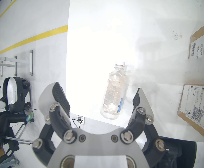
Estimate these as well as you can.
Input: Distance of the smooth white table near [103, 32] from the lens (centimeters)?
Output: The z-distance from the camera to the smooth white table near [103, 32] is 27.9 centimeters.
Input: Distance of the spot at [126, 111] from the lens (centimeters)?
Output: The z-distance from the camera to the spot at [126, 111] is 27.0 centimeters.
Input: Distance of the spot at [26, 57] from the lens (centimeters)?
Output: The z-distance from the camera to the spot at [26, 57] is 146.1 centimeters.
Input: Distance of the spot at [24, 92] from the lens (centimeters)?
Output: The z-distance from the camera to the spot at [24, 92] is 134.9 centimeters.
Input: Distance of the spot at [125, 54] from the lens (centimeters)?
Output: The z-distance from the camera to the spot at [125, 54] is 25.9 centimeters.
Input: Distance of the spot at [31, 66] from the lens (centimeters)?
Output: The z-distance from the camera to the spot at [31, 66] is 137.8 centimeters.
